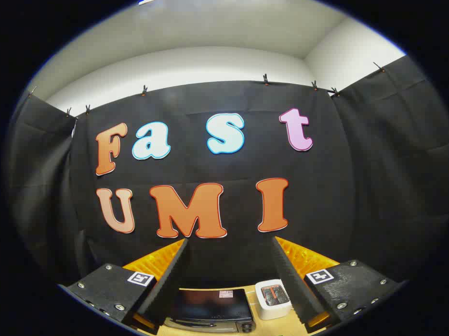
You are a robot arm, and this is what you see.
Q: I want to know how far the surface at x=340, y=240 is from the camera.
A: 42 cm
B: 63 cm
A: B
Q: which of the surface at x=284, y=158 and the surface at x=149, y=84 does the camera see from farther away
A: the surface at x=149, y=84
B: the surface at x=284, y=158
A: A
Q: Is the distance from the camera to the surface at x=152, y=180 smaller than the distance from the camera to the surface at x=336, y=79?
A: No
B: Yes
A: B
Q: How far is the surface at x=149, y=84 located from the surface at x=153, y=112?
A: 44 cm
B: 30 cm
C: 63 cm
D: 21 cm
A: A
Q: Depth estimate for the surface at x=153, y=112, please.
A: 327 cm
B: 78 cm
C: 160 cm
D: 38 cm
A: B
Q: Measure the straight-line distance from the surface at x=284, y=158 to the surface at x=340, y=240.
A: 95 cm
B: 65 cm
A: B
